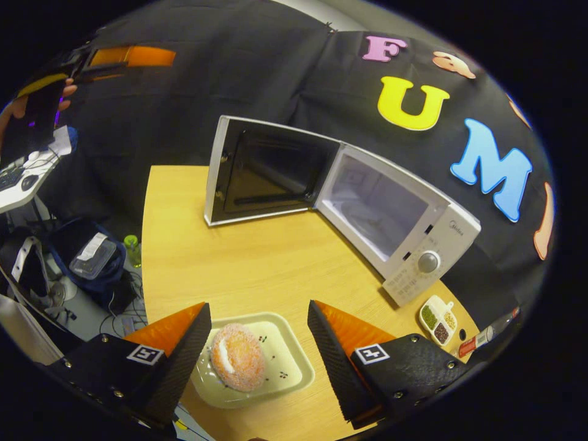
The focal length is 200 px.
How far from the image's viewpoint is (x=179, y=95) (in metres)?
0.70

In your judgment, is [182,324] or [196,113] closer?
[182,324]

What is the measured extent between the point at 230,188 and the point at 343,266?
302mm

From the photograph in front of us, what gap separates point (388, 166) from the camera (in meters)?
0.37

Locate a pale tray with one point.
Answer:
(292, 373)

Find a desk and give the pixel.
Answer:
(19, 184)

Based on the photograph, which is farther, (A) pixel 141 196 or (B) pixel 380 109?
(A) pixel 141 196

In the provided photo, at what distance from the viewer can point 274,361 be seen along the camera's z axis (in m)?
0.19

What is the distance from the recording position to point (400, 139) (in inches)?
26.02

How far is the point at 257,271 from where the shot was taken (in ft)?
1.05

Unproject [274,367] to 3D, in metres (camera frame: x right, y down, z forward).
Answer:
(-0.014, 0.214, 0.185)

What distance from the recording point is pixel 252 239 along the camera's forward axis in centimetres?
38.7

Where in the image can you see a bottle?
(485, 335)

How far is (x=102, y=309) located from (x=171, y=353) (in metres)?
1.06

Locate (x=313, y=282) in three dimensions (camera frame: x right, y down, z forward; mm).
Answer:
(39, 129, 350)

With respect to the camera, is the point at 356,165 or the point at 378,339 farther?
the point at 356,165

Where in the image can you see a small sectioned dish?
[439,318]

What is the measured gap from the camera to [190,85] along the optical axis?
26.98 inches

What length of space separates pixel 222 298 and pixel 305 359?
0.15 meters

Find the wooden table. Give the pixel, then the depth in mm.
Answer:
[234, 263], 318 mm

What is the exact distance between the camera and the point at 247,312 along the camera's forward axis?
0.25 metres

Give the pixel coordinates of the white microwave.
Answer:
(405, 226)

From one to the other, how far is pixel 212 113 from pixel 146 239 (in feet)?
3.09
